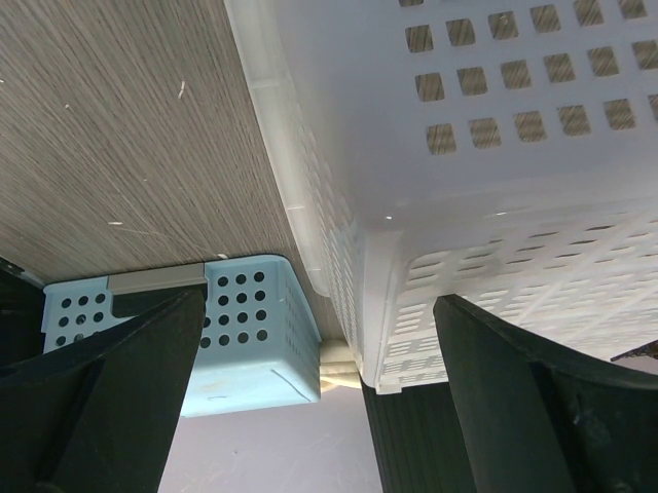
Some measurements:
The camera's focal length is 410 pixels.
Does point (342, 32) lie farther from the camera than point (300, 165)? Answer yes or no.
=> no
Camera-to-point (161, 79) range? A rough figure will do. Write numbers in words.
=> one hundred sixty-nine millimetres
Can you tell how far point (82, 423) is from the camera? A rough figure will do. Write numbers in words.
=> seventy-six millimetres
